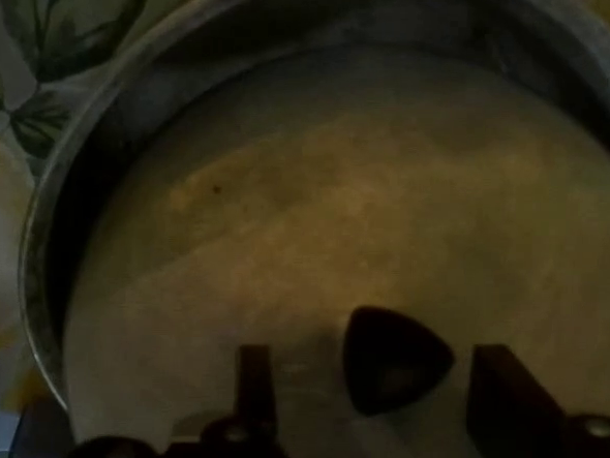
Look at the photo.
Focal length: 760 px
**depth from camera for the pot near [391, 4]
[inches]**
roughly 6.9 in

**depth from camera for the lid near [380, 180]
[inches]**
roughly 6.7 in

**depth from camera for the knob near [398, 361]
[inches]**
roughly 6.3 in

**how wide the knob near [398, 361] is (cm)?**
roughly 2.3 cm

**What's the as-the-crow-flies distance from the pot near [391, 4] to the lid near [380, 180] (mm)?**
roughly 41 mm

